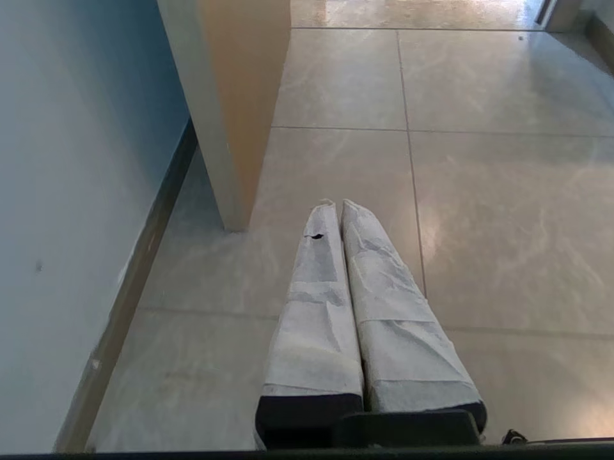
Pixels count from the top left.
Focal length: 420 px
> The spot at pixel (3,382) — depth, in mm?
around 532 mm
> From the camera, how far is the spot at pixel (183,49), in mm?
around 639 mm
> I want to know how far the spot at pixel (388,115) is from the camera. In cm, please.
around 125.8 cm
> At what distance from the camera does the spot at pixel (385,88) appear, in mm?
around 1352 mm
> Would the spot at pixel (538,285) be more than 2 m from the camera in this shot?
no
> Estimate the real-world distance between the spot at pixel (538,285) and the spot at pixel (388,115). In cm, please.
around 64.1 cm
